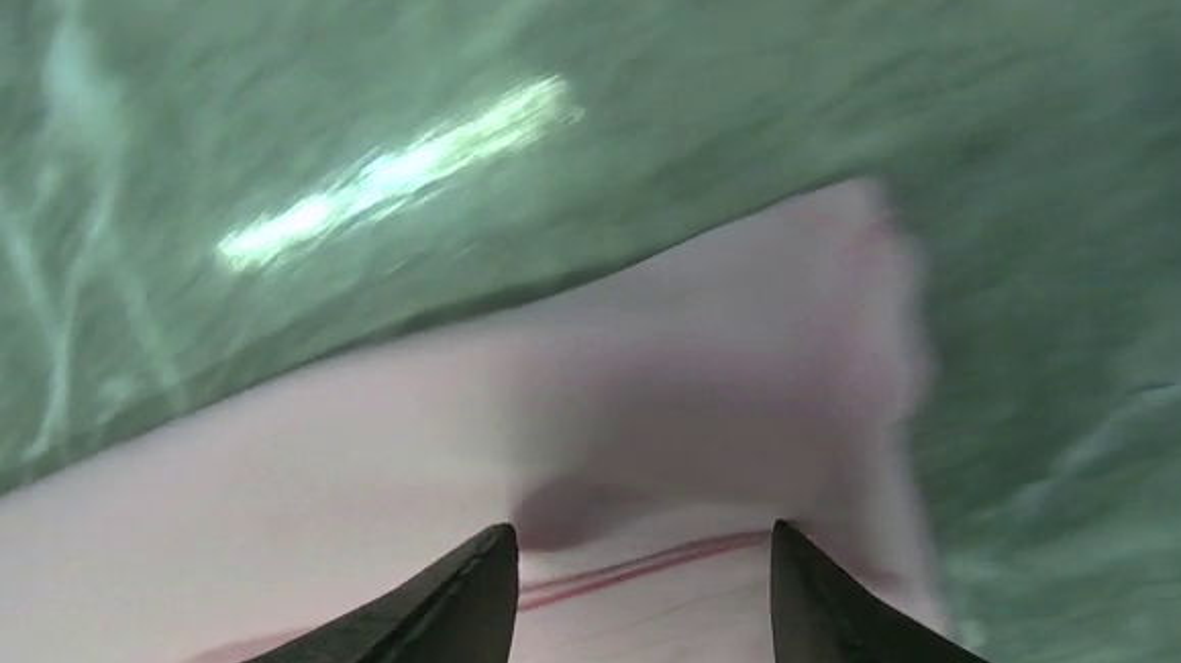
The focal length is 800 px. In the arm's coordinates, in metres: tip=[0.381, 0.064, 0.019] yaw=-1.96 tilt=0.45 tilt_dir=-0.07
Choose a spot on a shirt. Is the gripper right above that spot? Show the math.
Shirt: at (674, 390)
Where the gripper would land: (647, 527)
Gap right in the image ~ 0.006 m
Gap up in the image ~ 0.028 m
Image right, in the arm's axes = (cos(yaw), sin(yaw)) = (cos(-1.96), sin(-1.96)) = (-0.379, -0.925)
Image up, in the arm's axes = (-sin(yaw), cos(yaw)) = (0.925, -0.379)
Move = gap right * image right + gap up * image up = 0.006 * (-0.379, -0.925) + 0.028 * (0.925, -0.379) = (0.024, -0.016) m
New position = tip + move = (0.381, 0.064) + (0.024, -0.016) = (0.405, 0.048) m
Distance to move = sqrt(0.024**2 + (-0.016)**2) = 0.029 m
Lined up (within 0.02 m)? 0.029 >= 0.02, so no
